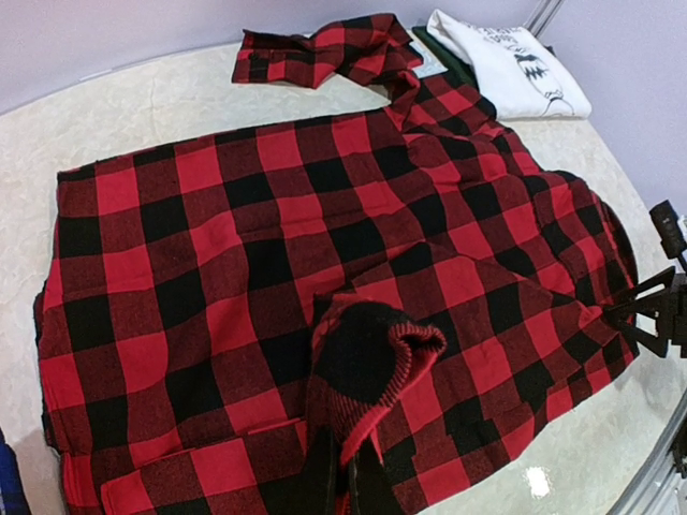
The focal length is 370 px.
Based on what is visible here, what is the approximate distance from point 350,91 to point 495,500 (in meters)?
0.454

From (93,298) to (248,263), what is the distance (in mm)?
129

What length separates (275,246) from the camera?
296 mm

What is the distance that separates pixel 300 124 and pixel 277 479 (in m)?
0.312

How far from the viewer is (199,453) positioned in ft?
0.703

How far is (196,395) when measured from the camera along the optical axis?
23.1 centimetres

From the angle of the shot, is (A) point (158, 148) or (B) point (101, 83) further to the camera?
(B) point (101, 83)

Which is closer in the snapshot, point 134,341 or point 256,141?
point 134,341

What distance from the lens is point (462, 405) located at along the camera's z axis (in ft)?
0.868

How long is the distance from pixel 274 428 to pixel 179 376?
77mm

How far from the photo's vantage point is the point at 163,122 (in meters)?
0.330

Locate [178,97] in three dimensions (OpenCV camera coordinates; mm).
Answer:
(-177, -169, 348)

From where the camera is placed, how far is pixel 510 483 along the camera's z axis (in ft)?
0.849

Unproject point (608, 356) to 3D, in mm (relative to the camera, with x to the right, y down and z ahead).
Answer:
(303, 119, 327)

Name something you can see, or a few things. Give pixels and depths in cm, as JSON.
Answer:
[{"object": "plaid shirt", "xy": [370, 359], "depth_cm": 8.9}]

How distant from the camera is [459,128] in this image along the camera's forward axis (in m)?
0.414

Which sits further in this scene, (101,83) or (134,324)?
(101,83)

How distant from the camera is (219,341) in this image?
24.9 centimetres
